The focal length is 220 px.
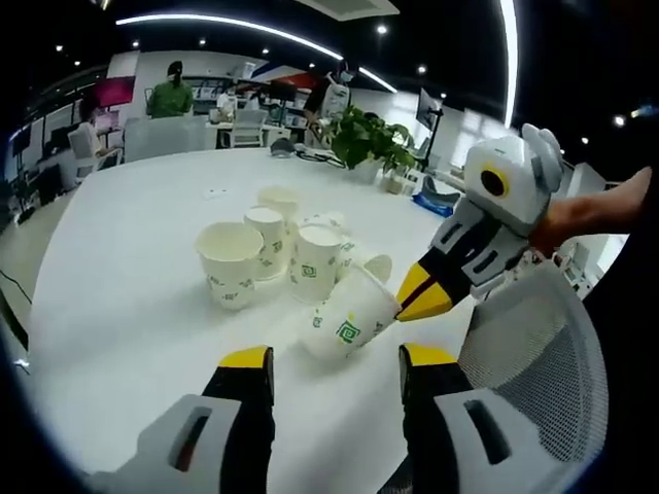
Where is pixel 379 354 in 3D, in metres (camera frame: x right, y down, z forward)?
(0.052, 0.125, 0.230)

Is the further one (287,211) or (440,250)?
(287,211)

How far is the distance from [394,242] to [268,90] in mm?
4807

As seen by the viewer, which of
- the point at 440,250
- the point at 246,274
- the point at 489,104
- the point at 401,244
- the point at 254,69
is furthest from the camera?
the point at 254,69

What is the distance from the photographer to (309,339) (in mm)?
183

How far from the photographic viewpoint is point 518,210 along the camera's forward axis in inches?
4.59

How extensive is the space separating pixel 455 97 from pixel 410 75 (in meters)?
1.153

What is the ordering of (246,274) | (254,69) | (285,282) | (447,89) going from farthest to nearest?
(254,69) > (447,89) > (285,282) > (246,274)

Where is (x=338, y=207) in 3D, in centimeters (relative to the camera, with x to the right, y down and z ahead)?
(0.9, -10.6, 57.3)

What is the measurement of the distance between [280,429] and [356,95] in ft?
21.009

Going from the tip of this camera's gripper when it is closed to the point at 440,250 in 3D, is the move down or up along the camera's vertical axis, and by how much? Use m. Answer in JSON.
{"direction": "up", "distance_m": 0.048}

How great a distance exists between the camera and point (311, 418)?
0.497 feet

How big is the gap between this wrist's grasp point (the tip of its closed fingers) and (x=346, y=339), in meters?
0.058

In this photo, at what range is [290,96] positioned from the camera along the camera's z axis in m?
3.656

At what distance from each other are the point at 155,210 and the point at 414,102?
18.498 feet

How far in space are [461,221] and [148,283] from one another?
0.379 m

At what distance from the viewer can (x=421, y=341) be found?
0.841 ft

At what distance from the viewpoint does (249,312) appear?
23.6cm

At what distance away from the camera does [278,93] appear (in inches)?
137.24

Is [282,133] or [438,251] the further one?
[282,133]

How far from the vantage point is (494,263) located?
0.142m

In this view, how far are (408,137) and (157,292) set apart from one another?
3.009ft

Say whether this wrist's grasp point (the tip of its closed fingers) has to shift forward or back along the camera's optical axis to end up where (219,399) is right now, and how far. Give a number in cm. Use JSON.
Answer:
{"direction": "back", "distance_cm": 6.9}

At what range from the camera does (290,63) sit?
4.009 m

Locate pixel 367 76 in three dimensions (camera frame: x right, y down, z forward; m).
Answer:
(0.800, -4.238, 4.142)

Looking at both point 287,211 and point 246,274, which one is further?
point 287,211

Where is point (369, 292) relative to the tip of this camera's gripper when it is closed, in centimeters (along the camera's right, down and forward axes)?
(3.1, -1.3, 5.0)
